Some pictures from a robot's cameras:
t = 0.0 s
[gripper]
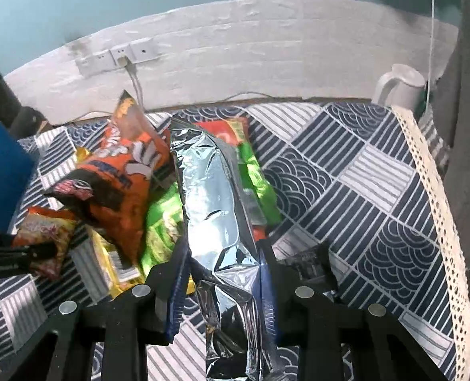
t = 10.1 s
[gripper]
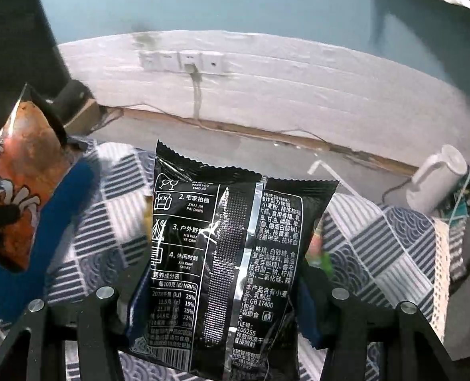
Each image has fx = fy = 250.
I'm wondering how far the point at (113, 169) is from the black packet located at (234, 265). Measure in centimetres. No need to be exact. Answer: 36
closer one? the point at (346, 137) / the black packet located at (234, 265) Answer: black packet located at (234, 265)
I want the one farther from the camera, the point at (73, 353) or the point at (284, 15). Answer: point at (284, 15)
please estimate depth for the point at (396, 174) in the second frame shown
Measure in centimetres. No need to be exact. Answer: 83
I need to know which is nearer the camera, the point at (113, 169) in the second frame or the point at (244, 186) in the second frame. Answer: point at (244, 186) in the second frame
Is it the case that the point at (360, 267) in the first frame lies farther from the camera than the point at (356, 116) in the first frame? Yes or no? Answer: no
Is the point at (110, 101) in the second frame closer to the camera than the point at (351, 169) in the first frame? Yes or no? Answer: no
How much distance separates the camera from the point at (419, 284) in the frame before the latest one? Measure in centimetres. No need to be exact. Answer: 18
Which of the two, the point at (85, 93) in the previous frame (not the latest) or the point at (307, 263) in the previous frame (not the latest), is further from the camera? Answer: point at (85, 93) in the previous frame (not the latest)
